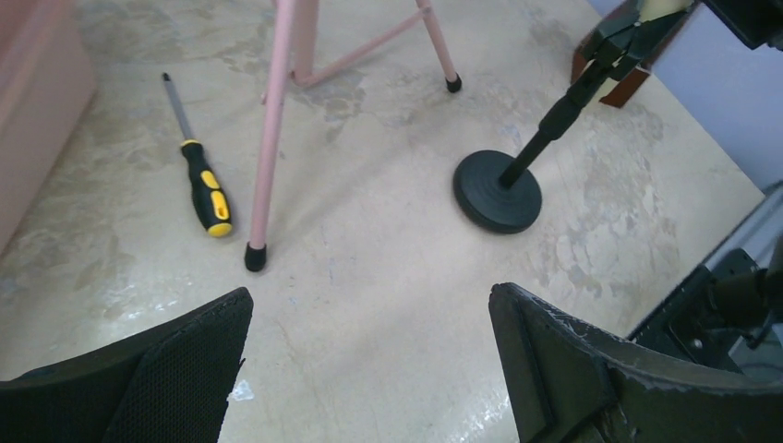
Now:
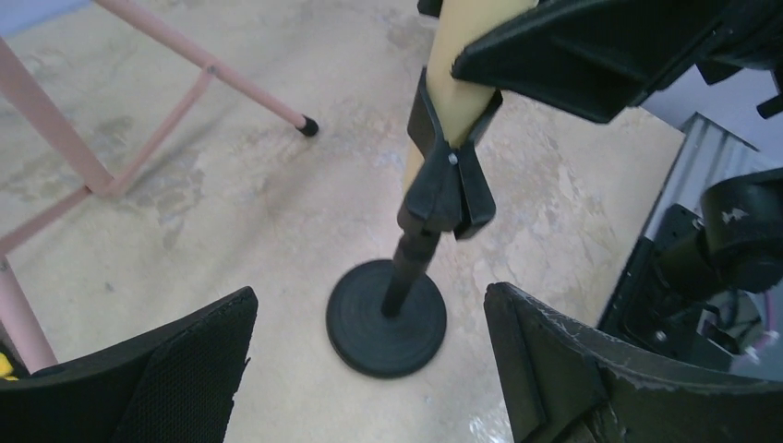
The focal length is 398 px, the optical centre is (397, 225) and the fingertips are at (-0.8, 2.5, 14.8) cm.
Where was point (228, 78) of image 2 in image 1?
[430, 23]
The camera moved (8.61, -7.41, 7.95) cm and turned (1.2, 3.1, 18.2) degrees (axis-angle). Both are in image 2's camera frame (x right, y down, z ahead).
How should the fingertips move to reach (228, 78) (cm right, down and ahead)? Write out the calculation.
In image 1: (430, 23)
Lens distortion: small
With the camera's turn undone = (430, 23) rotated by (-1.2, -3.1, -18.2) degrees = (346, 36)
Shift in x = 346 - 228 = 118 px
Pixels from centre = 346 - 397 = -51 px
Depth = (focal length * move right - pixels from centre * move ahead) / shift = (398 * 8.61 - (-51) * 7.95) / 118 = (3426.78 - (-405.45)) / 118 = 3832.23 / 118 = 32.5 cm
Right of the camera = (x - centre x) * depth / focal length = (228 - 397) * 32.5 / 398 = -13.8 cm
Down from the camera = (y - centre y) * depth / focal length = (78 - 225) * 32.5 / 398 = -12.0 cm
From the fingertips = (right, down, depth) - fingertips = (-13.8, -12.0, 32.5) - (-0.8, 2.5, 14.8) = (-13.0, -14.5, 17.7) cm
Would closing now pinch that exact spot? no
